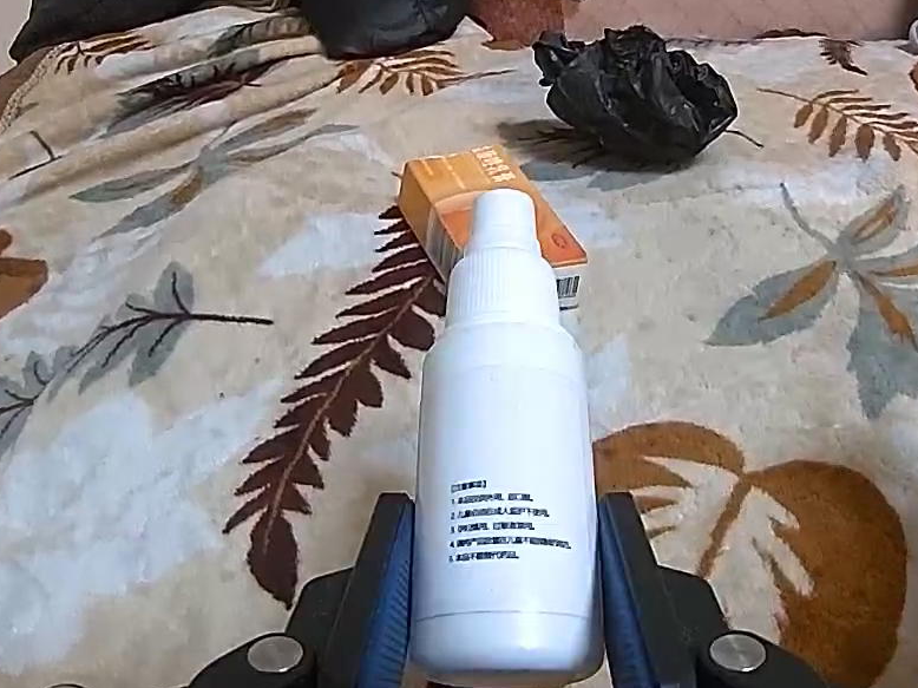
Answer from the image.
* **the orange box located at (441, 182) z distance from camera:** 12 inches
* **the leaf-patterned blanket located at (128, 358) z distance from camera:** 10 inches
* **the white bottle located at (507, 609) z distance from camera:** 4 inches
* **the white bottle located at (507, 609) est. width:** 1 inch
